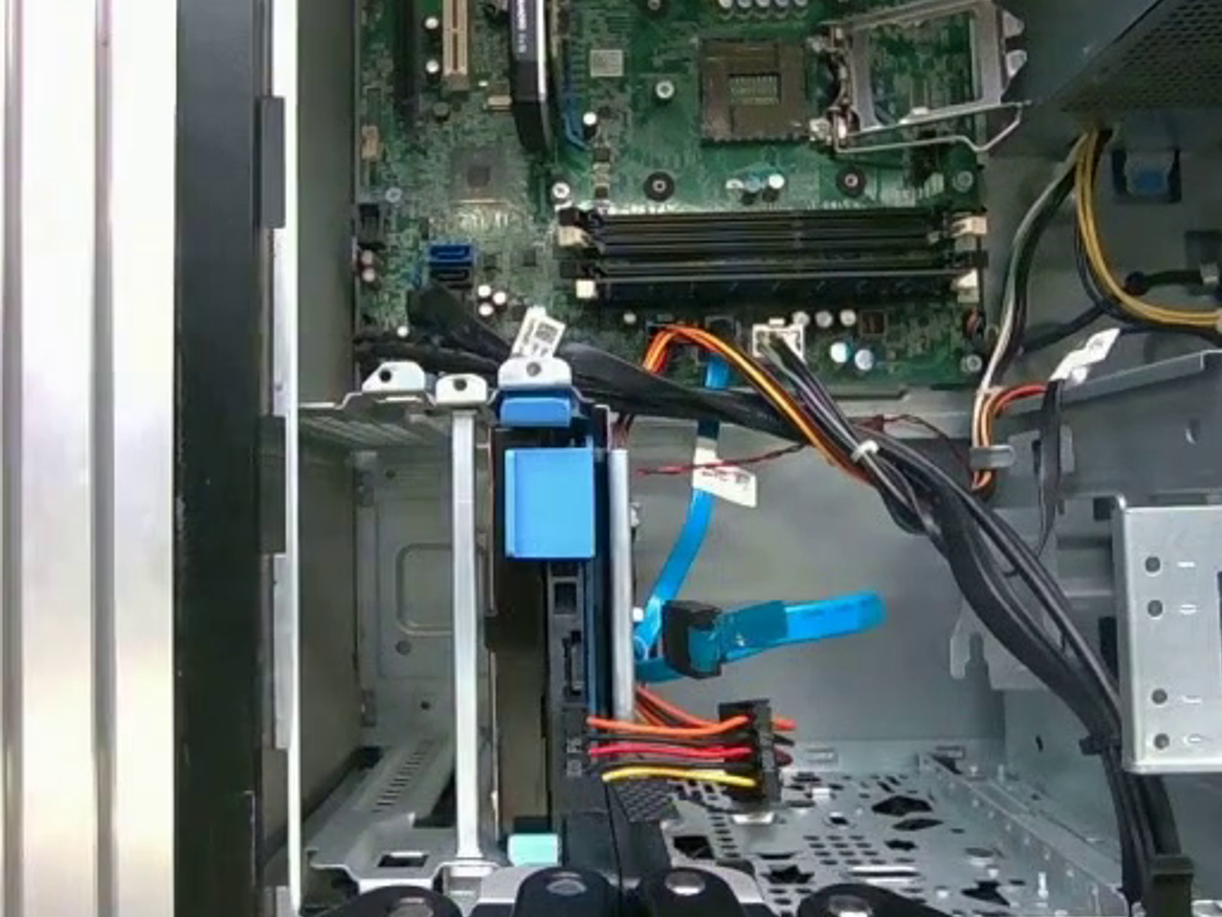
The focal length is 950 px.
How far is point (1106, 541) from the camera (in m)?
0.362
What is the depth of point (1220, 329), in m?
0.313
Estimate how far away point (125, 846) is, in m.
0.386
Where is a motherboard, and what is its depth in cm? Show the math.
Pixel: (603, 108)
Opposite edges: (360, 134), (958, 134)
Size in pixels = 958 − 360 = 598 px
True size ≈ 23.0 cm
Distance = focal length × true size / size in pixels = 950 × 23.0 / 598 = 36.5 cm
